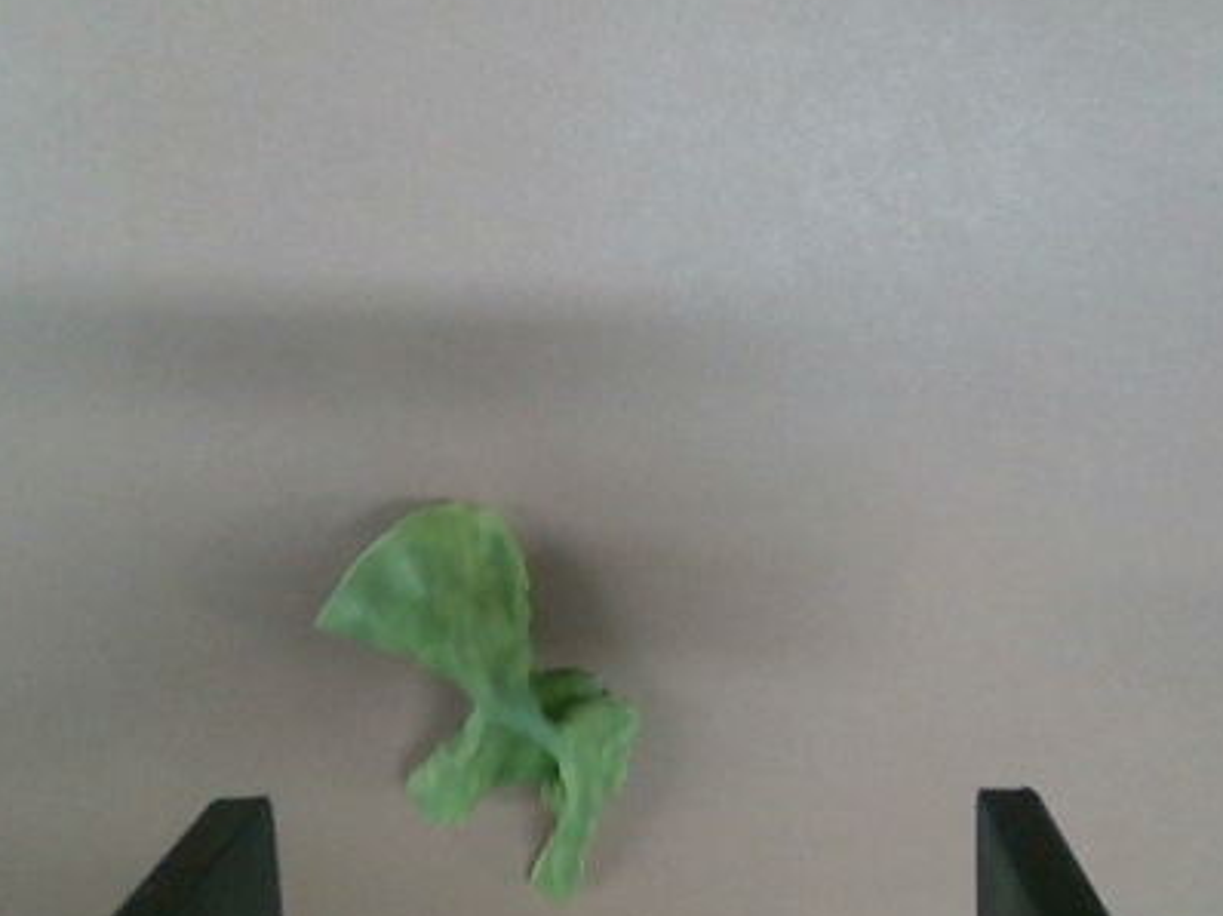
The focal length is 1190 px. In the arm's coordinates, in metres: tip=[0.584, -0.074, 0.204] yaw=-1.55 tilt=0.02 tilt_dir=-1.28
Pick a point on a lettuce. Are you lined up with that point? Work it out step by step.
Lettuce: at (588, 773)
Where the gripper would land: (652, 498)
Error right in the image ≈ -0.021 m
Error up in the image ≈ -0.081 m
Image right, in the arm's axes = (cos(yaw), sin(yaw)) = (cos(-1.55), sin(-1.55)) = (0.021, -1.000)
Image up, in the arm's axes = (-sin(yaw), cos(yaw)) = (1.000, 0.021)
Move = error right × image right + error up × image up = -0.021 × (0.021, -1.000) + (-0.081) × (1.000, 0.021) = (-0.081, 0.019) m
Goal = tip + move = (0.584, -0.074) + (-0.081, 0.019) = (0.503, -0.055) m
Distance to move = √((-0.081)² + 0.019²) = 0.083 m
Lined up (within 0.02 m)? 0.083 ≥ 0.02, so no
